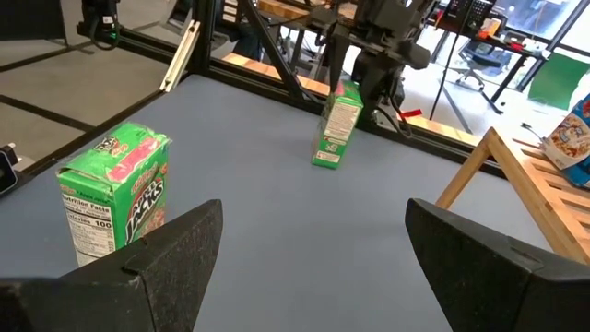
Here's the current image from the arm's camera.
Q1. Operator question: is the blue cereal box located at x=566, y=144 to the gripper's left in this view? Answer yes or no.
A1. no

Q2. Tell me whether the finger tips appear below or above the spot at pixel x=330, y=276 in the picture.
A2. above

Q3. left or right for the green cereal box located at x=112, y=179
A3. left

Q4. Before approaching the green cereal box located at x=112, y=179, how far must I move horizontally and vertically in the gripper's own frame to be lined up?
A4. left 134 mm, then down 25 mm

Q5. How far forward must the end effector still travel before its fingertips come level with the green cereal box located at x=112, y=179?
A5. 91 mm

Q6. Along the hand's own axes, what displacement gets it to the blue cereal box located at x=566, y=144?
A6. right 253 mm, then down 26 mm, then forward 180 mm

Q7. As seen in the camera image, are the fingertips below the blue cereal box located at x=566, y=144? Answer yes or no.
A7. yes

